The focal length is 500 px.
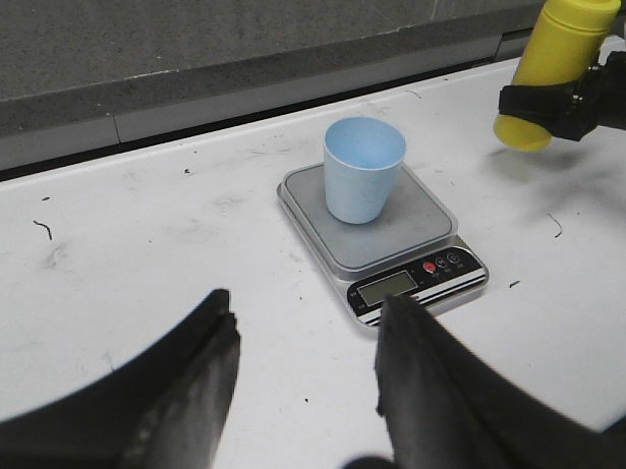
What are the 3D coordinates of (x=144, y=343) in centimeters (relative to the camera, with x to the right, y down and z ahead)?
(-14.3, 9.2, 43.1)

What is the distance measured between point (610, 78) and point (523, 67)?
81 mm

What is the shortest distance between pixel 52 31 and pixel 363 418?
0.540 m

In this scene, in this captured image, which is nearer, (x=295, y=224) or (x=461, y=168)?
(x=295, y=224)

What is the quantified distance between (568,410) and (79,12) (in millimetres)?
642

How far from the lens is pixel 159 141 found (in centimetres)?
61.5

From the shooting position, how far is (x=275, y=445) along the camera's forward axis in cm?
38.2

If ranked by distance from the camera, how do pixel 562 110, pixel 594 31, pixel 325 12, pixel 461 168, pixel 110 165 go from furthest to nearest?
pixel 325 12
pixel 461 168
pixel 110 165
pixel 562 110
pixel 594 31

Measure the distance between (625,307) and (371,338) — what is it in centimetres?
25.8

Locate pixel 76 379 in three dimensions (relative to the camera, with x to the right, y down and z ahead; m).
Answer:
(-0.187, 0.115, 0.406)

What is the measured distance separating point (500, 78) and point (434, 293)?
1.524 ft

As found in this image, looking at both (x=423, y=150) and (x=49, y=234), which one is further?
(x=423, y=150)

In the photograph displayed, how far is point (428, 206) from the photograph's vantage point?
1.685ft

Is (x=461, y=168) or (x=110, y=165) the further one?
(x=461, y=168)

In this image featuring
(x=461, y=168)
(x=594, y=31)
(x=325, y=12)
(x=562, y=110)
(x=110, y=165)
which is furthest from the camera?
(x=325, y=12)

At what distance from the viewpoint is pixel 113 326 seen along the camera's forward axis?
0.440 meters

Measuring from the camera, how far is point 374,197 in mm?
454

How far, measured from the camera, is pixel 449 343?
0.313ft

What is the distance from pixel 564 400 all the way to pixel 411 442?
386mm

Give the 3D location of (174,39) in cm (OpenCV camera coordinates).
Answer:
(-16.4, -23.2, 58.8)

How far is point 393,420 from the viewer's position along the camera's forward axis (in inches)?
4.41

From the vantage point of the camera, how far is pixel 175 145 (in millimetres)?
607

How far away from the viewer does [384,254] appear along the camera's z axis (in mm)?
467
